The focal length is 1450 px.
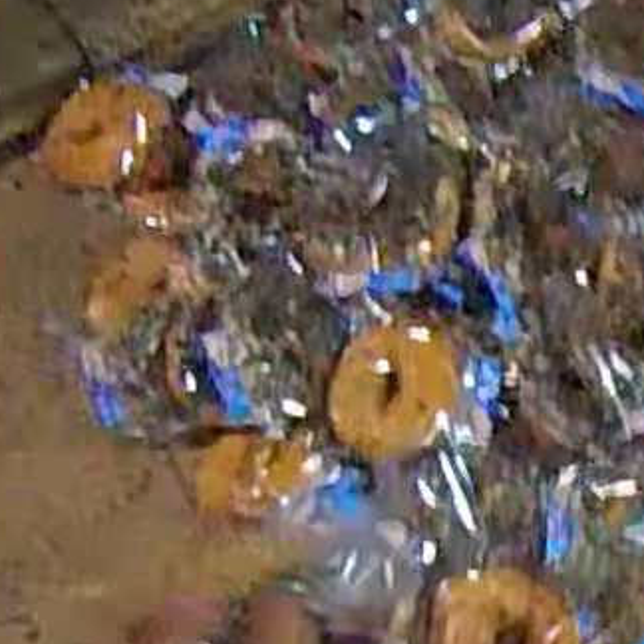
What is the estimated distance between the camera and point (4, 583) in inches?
35.63

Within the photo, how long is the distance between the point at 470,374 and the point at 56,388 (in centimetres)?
27.2

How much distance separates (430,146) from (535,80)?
11.9 centimetres

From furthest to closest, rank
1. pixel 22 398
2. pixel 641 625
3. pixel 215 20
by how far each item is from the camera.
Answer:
pixel 215 20, pixel 22 398, pixel 641 625

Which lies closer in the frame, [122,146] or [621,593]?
[621,593]

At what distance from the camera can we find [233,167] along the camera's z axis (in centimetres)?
98.0

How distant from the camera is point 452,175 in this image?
0.93 metres

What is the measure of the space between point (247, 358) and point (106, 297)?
0.398ft

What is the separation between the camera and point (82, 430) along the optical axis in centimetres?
93.5

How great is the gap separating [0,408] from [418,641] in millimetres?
314

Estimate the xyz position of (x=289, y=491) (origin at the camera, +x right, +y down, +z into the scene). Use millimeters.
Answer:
(-20, 104, 882)

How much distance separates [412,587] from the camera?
856 mm

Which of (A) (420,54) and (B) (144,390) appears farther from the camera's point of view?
(A) (420,54)

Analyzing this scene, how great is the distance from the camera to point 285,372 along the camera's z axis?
892mm

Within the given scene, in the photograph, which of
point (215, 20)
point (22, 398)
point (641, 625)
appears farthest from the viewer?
point (215, 20)

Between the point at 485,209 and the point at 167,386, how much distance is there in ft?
0.75

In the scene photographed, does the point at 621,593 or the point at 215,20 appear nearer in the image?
the point at 621,593

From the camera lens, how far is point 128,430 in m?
0.93

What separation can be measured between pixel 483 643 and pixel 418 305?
0.21 m

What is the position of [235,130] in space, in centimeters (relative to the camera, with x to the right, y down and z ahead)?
(-5.8, -12.9, 98.7)

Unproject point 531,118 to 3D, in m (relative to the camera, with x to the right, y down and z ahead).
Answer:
(0.146, -0.141, 1.010)

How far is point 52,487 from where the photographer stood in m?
0.93

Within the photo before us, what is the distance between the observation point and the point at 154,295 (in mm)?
948
